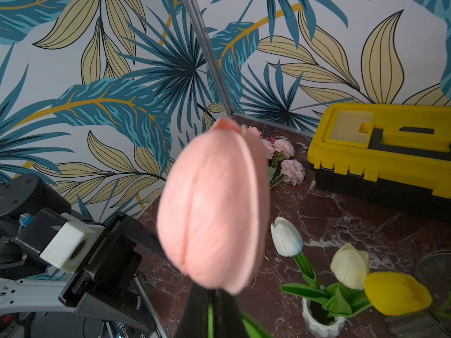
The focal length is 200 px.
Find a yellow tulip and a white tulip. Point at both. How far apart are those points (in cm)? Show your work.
Yellow tulip: pixel (396, 293), depth ≈ 17.4 cm
White tulip: pixel (287, 238), depth ≈ 24.4 cm
Gap across the image ≈ 7.1 cm
Depth gap = 24.4 - 17.4 = 7.0 cm
Total distance = √(gap across the image² + depth gap²) = √(7.1² + 7.0²) = 10.0 cm
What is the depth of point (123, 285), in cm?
24.9
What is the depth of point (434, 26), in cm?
36.4
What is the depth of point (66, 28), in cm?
51.4
